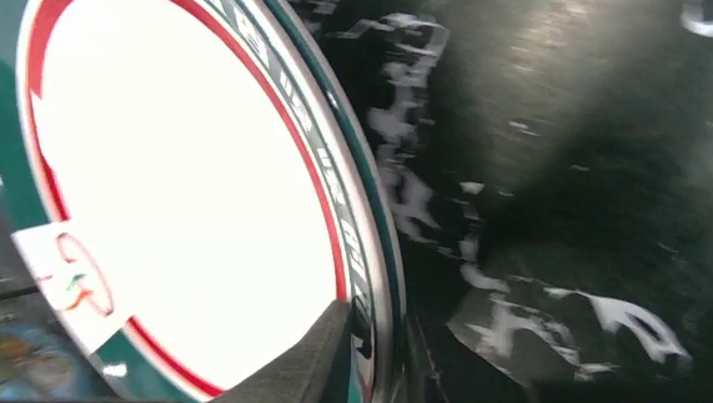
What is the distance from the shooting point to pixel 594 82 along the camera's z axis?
128 millimetres

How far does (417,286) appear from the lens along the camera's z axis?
174mm

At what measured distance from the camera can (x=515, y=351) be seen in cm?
16.3

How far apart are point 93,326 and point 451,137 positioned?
173 mm

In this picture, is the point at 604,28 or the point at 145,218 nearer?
the point at 604,28

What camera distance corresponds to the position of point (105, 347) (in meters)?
0.23

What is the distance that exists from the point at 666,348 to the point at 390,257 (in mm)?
82

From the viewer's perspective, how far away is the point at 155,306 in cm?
22.9

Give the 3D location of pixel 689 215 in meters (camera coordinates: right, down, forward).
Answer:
(0.081, 0.003, 0.126)

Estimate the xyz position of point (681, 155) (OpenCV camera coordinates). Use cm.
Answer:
(7.6, -1.1, 12.3)

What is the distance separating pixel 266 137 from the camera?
16.8 centimetres

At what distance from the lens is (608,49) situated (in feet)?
0.41

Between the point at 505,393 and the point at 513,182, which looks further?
the point at 513,182

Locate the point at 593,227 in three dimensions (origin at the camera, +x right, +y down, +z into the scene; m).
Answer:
(0.062, 0.007, 0.139)

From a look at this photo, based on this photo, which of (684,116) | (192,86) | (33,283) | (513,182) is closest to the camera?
(684,116)

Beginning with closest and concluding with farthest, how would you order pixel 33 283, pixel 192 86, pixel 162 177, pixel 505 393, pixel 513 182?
pixel 505 393, pixel 513 182, pixel 192 86, pixel 162 177, pixel 33 283

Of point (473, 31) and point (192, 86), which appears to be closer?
point (473, 31)

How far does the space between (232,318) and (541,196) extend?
0.409ft

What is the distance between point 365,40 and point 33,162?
151mm

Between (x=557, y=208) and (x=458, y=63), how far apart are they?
0.154 feet

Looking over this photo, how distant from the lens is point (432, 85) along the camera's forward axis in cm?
15.0

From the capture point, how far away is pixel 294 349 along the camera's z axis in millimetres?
104

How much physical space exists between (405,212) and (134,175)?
108mm
